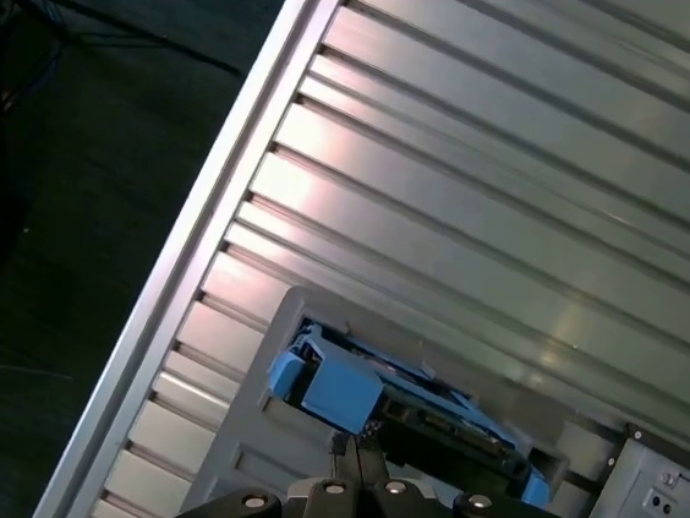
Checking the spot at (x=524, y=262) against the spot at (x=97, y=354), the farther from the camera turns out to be the spot at (x=97, y=354).
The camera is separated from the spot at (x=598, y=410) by 35.1 cm.
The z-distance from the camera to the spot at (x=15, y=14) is 112.3 cm.
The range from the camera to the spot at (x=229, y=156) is 34.7 cm.
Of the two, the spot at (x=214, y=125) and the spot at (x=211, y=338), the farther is the spot at (x=214, y=125).
